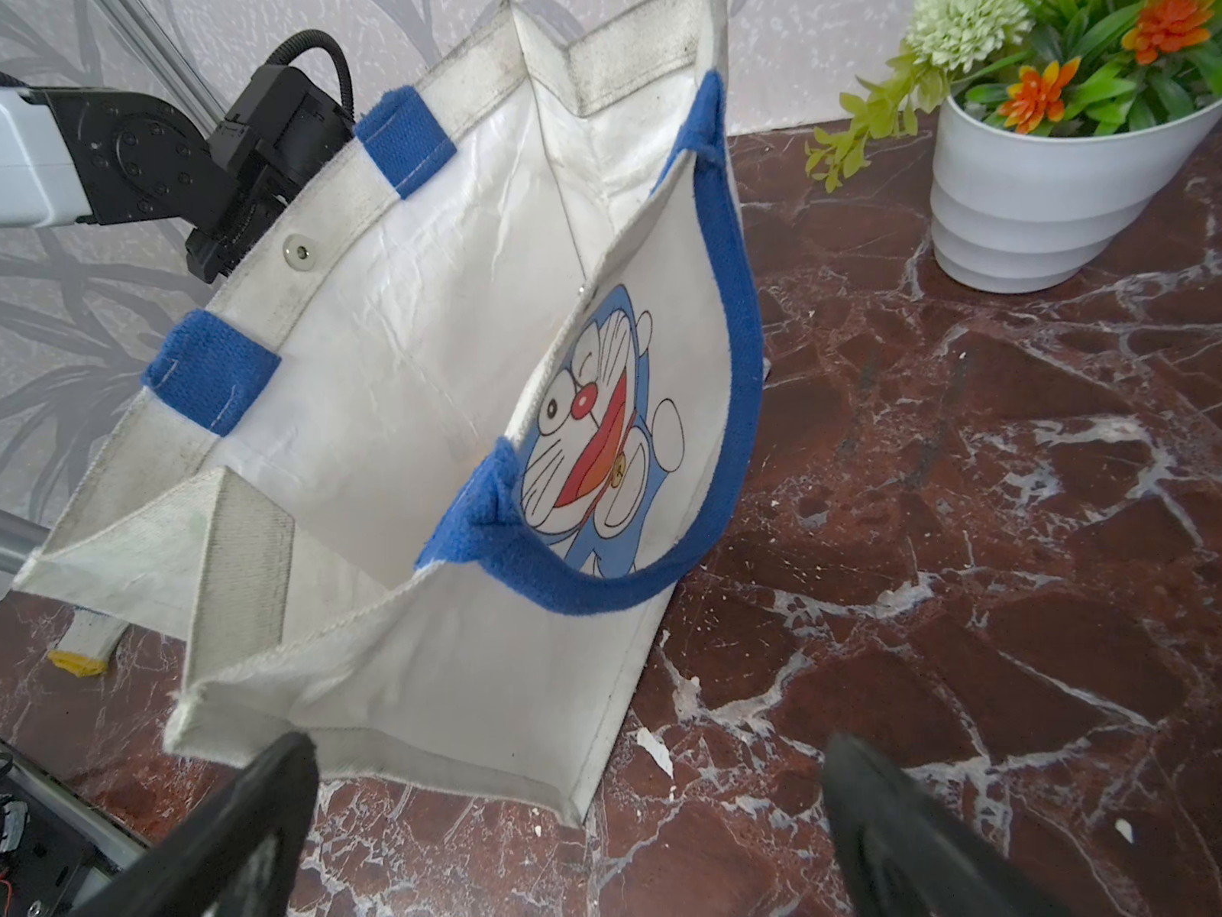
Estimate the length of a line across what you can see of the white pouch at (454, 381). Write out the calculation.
Actual span ≈ 25.8 cm
Edges: (234, 273), (728, 516)
Span in the image = √((728 - 234)² + (516 - 273)²) = 551 px
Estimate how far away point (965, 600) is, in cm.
28.1
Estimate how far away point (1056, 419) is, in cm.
31.0
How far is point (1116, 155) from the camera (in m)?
0.26
